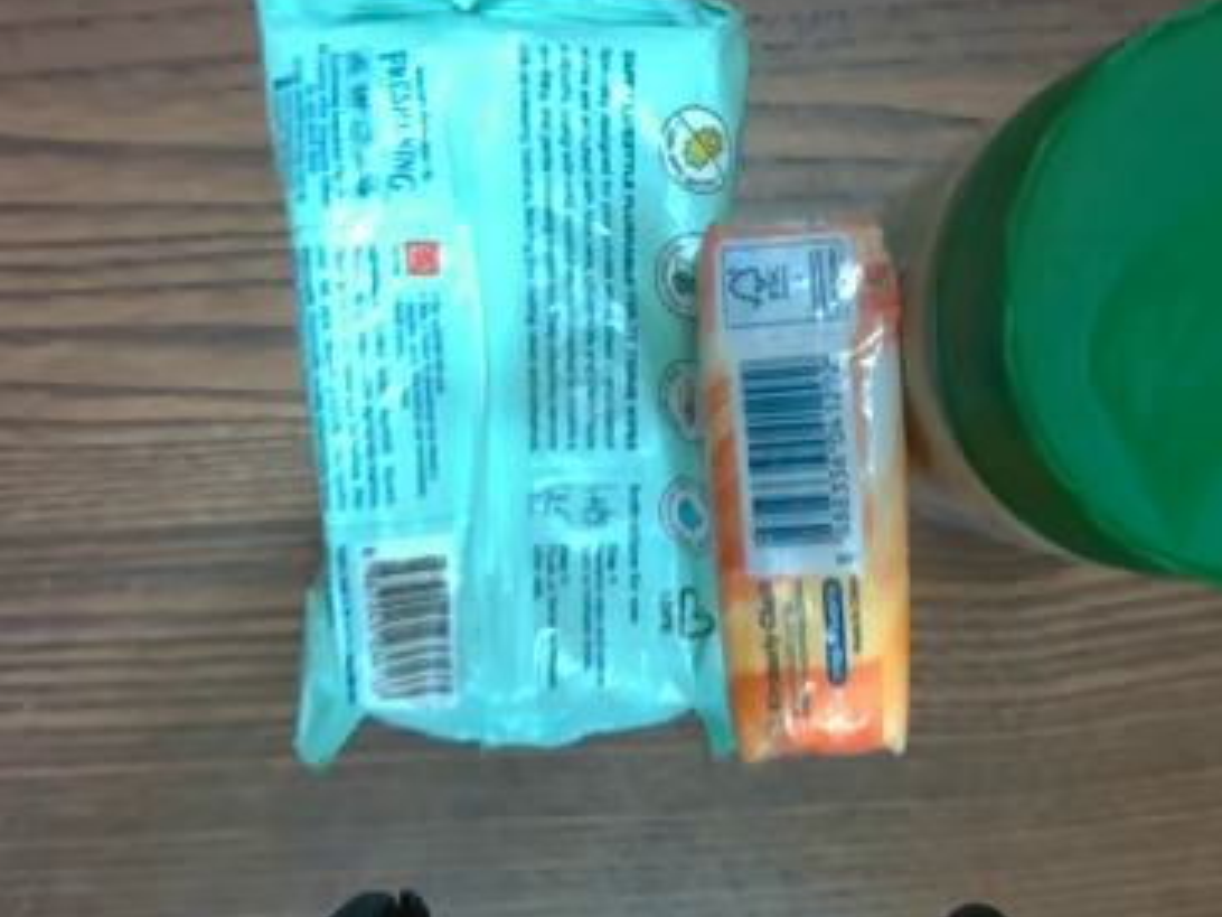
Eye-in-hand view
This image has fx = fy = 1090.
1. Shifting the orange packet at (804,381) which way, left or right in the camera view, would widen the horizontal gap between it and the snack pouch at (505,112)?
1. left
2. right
2
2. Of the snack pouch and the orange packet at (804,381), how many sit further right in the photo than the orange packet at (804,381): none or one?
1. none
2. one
1
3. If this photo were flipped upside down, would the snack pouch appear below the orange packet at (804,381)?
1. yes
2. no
1
